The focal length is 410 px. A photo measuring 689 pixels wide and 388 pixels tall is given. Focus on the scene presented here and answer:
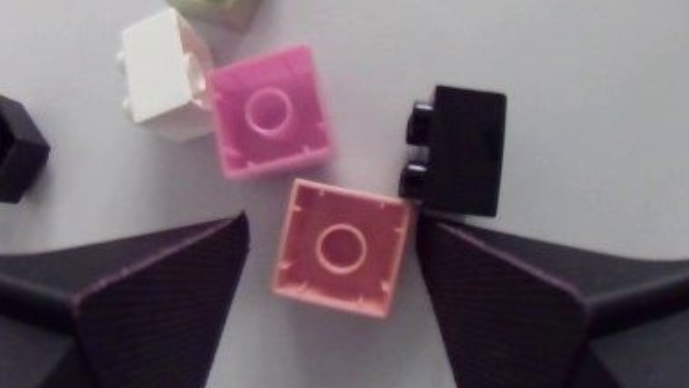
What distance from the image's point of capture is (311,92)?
11.1cm

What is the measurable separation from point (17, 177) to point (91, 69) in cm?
5.5

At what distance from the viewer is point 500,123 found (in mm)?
97

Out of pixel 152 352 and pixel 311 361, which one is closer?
pixel 152 352

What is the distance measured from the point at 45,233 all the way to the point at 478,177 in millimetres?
160

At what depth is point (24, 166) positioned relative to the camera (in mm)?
124

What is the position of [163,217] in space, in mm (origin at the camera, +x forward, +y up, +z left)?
(132, -10, 62)

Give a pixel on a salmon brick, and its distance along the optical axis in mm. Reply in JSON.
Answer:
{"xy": [341, 255], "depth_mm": 110}

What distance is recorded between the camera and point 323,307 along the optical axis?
0.128 m

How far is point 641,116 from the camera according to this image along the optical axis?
0.406ft

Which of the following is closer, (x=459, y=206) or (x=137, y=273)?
(x=137, y=273)

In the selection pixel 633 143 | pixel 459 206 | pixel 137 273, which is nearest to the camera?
pixel 137 273

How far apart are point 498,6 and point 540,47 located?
0.021 metres

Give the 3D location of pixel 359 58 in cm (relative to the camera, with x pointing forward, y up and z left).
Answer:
(13.0, 4.5, -0.5)

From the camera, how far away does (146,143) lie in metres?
0.133

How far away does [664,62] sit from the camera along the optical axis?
0.405ft

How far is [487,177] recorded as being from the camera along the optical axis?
97mm

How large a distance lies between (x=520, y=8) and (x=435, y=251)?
93 millimetres
